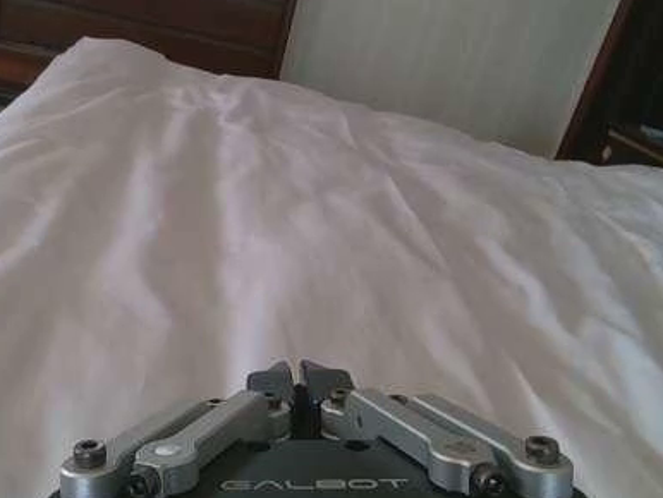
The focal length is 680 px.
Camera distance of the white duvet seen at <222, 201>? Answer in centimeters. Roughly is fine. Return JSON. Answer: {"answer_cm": 66}
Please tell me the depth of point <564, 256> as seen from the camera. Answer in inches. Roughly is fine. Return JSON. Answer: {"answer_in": 32}
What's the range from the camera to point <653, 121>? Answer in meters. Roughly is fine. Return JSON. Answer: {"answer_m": 3.33}
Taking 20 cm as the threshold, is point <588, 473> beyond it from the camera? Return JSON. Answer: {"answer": true}
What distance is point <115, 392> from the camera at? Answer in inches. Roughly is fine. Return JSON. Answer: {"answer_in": 14}
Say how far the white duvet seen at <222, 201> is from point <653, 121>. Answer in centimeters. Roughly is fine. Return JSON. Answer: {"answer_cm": 316}
